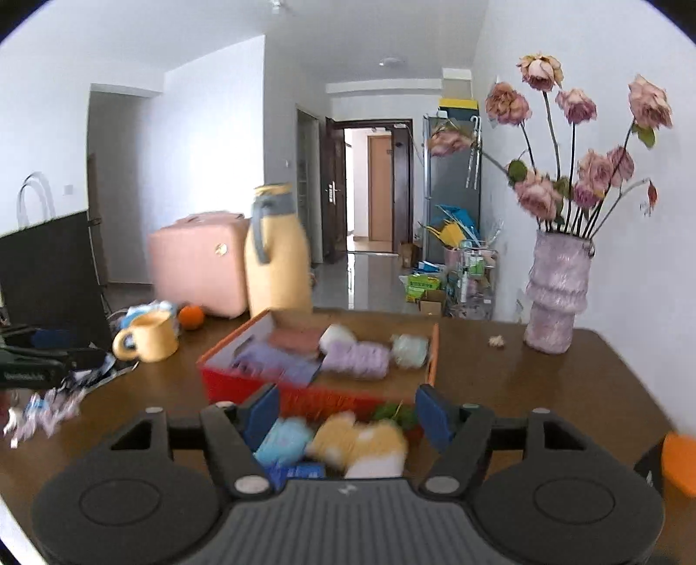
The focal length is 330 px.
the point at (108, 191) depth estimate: 3.220 m
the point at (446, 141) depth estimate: 0.439 m
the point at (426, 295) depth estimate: 2.438 m
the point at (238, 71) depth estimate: 2.388 m
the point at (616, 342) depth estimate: 0.568 m
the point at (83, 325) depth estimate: 0.550 m
